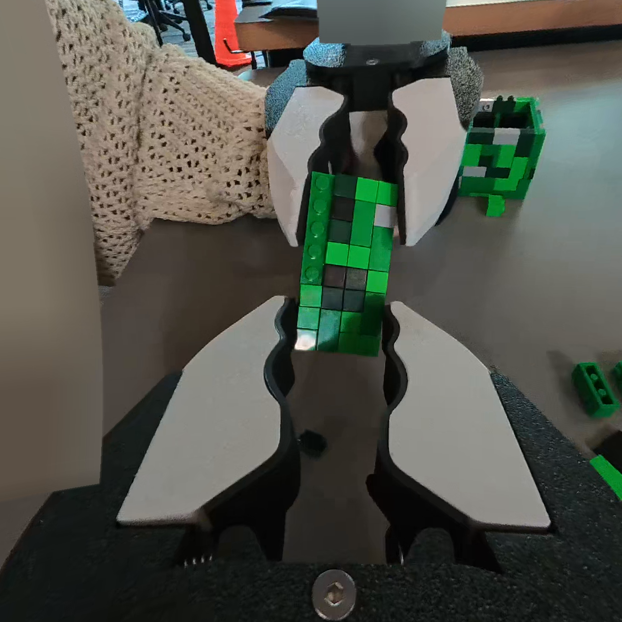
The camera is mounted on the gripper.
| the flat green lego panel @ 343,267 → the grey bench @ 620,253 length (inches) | 8.3 |
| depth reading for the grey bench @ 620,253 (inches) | 9.1 |
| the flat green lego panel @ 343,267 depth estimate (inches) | 5.4 |
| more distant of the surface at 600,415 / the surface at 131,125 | surface at 131,125 |
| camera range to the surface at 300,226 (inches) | 5.6 |
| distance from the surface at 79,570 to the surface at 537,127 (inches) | 12.6 |
